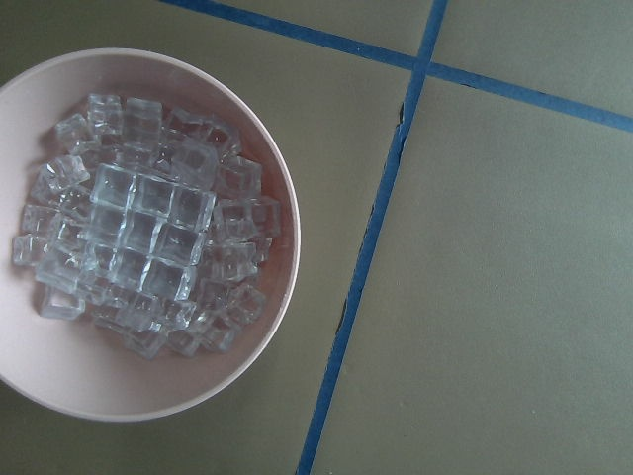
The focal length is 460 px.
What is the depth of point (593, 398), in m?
0.336
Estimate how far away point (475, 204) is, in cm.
33.3
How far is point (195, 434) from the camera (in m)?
0.344
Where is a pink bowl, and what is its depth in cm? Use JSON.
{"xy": [73, 366], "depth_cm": 28.6}
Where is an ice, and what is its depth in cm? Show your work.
Location: (62, 306)
Endpoints: (43, 300), (84, 309)
Size in pixels = √((84 − 43)² + (309 − 300)²) = 42 px
Actual size ≈ 2.6 cm
Distance = focal length × actual size / size in pixels = 460 × 2.6 / 42 = 28.5 cm
